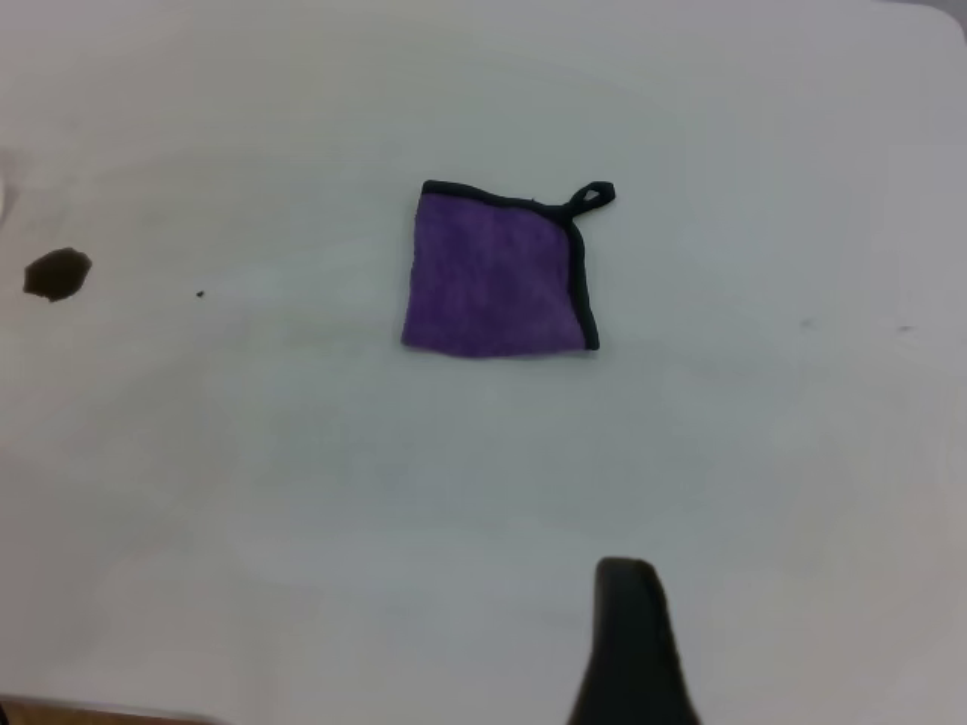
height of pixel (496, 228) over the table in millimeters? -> 15 millimetres
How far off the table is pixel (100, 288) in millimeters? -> 0 millimetres
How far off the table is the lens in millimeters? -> 467 millimetres
